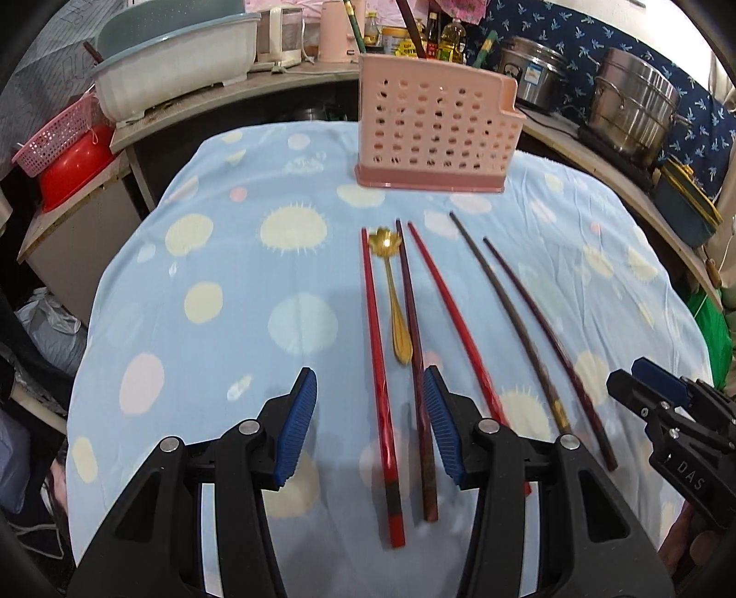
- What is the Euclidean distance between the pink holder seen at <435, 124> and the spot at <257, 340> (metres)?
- 0.258 metres
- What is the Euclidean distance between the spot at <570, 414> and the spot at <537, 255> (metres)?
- 0.161 metres
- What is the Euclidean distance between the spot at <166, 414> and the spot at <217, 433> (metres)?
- 0.040 metres
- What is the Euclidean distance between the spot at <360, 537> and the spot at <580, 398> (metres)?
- 0.183 metres
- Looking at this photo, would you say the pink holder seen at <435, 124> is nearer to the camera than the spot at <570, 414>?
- no
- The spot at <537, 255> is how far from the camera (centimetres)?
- 25.0 centimetres
